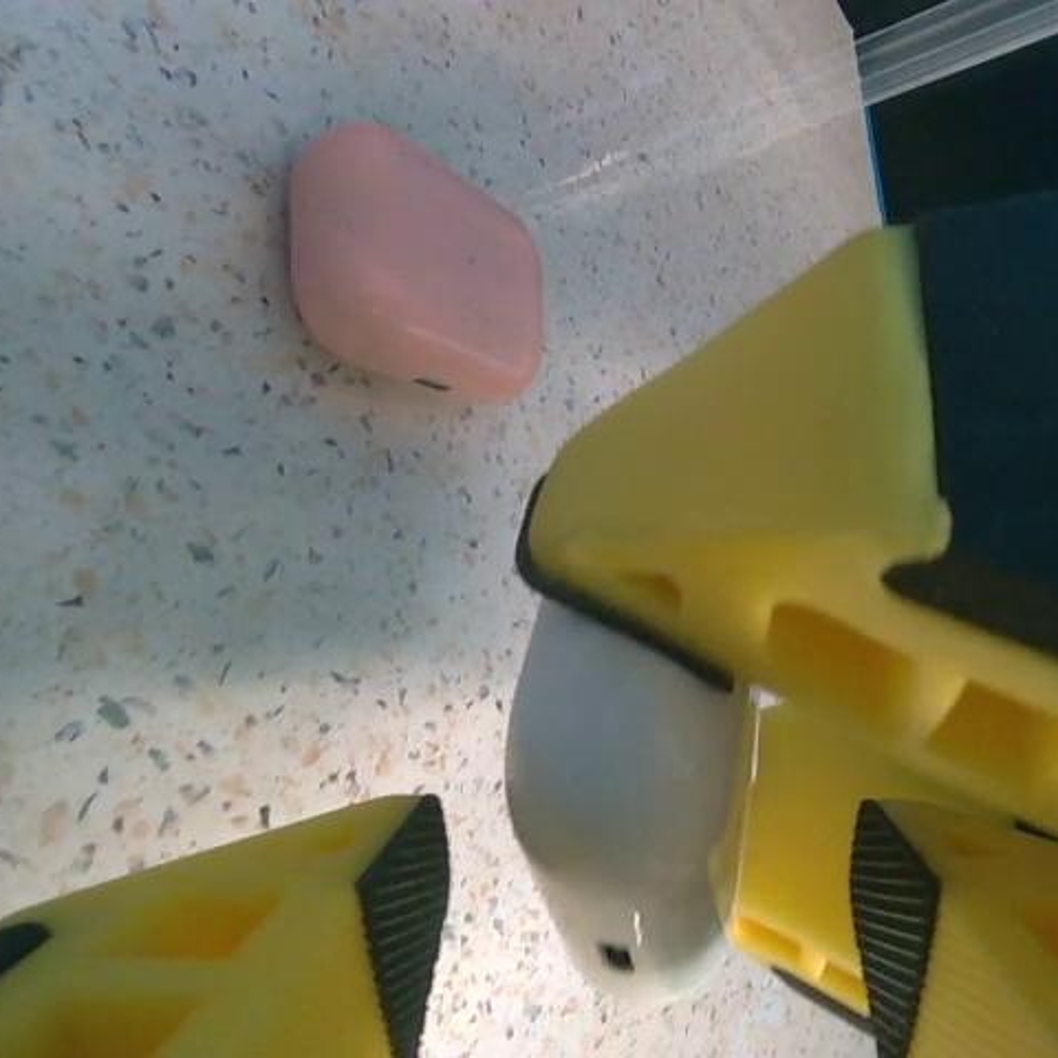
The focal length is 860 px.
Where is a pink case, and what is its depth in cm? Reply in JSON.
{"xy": [419, 285], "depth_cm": 15.3}
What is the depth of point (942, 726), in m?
0.061
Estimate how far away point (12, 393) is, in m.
0.111
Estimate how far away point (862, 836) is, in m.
0.089
